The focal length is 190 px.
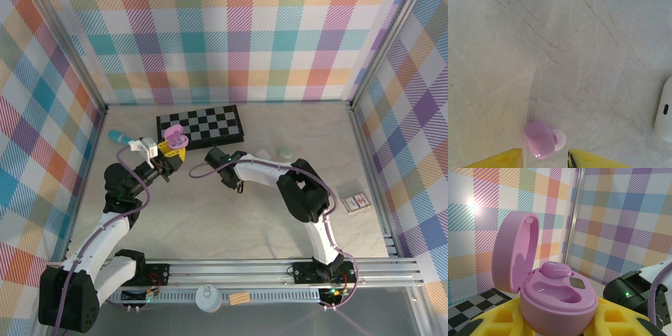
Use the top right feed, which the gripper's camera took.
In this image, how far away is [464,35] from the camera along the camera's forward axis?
7.8 centimetres

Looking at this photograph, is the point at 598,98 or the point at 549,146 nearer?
the point at 549,146

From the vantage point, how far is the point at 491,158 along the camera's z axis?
0.076m

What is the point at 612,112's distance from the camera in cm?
14.1

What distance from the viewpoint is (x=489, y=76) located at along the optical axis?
8.8 centimetres

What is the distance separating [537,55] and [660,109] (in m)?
0.121

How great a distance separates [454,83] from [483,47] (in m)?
0.021

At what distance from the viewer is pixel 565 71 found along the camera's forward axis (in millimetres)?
111

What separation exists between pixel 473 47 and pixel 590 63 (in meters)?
0.069

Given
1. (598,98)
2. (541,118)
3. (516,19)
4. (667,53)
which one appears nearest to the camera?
(516,19)

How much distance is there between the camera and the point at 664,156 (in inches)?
7.88

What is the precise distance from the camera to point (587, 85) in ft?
0.400

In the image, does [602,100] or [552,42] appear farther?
[602,100]

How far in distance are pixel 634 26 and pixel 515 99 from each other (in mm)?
93

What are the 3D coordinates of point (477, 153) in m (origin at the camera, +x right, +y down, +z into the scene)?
(-0.042, 0.035, 0.093)

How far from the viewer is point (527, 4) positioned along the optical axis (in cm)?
9.0

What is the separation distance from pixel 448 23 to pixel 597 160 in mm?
82

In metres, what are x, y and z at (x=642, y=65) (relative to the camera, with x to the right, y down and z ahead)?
(0.061, -0.014, 0.147)

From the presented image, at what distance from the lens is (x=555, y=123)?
0.115 m

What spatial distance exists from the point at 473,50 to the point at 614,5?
0.087 m

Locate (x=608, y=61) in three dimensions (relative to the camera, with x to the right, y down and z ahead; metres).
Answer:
(0.031, -0.014, 0.127)

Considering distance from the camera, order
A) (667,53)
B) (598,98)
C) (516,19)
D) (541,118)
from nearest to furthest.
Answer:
1. (516,19)
2. (541,118)
3. (598,98)
4. (667,53)

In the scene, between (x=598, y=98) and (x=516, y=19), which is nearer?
(x=516, y=19)
